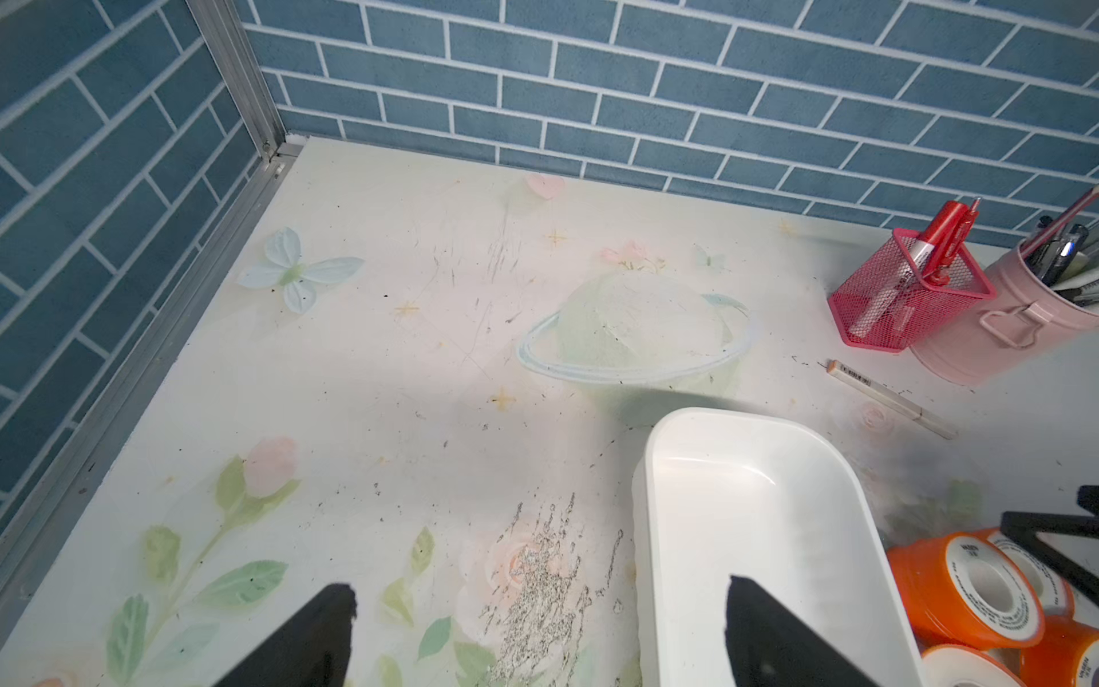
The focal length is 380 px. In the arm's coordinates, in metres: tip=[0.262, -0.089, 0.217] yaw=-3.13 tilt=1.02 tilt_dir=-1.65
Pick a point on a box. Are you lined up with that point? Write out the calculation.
Box: at (742, 505)
Going straight down, the gripper lands at: (492, 605)
Error right in the image ≈ 0.212 m
Error up in the image ≈ 0.070 m
Image right, in the arm's axes = (cos(yaw), sin(yaw)) = (cos(-3.13), sin(-3.13)) = (-1.000, -0.012)
Image up, in the arm's axes = (-sin(yaw), cos(yaw)) = (0.012, -1.000)
Move = error right * image right + error up * image up = 0.212 * (-1.000, -0.012) + 0.070 * (0.012, -1.000) = (-0.211, -0.073) m
Goal = tip + move = (0.262, -0.089) + (-0.211, -0.073) = (0.051, -0.162) m
Length of the move = sqrt((-0.211)^2 + (-0.073)^2) = 0.223 m
Lined up (within 0.02 m)? 0.223 >= 0.02, so no
